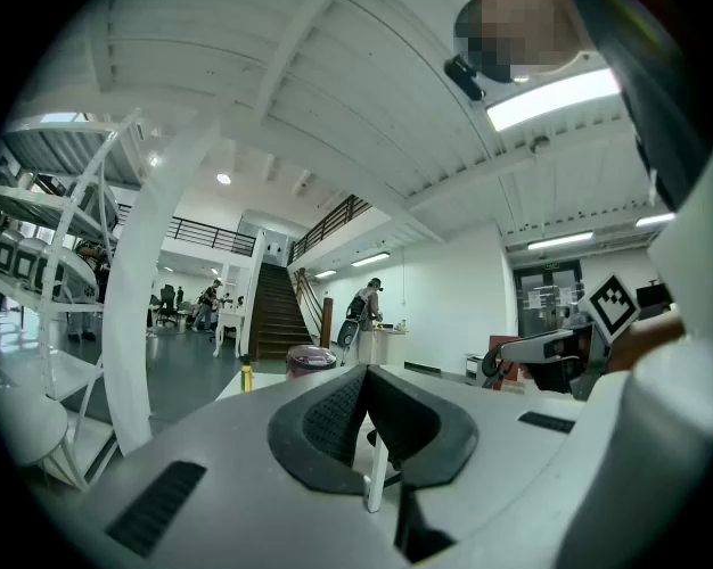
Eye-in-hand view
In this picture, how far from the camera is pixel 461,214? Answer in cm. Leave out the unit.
237.2

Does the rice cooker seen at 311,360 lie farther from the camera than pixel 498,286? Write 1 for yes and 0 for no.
0

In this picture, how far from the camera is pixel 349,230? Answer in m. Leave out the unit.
3.285

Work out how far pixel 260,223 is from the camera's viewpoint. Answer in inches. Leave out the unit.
286.7

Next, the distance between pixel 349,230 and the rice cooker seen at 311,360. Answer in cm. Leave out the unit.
288.9

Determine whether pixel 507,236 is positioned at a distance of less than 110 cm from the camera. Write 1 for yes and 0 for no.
0

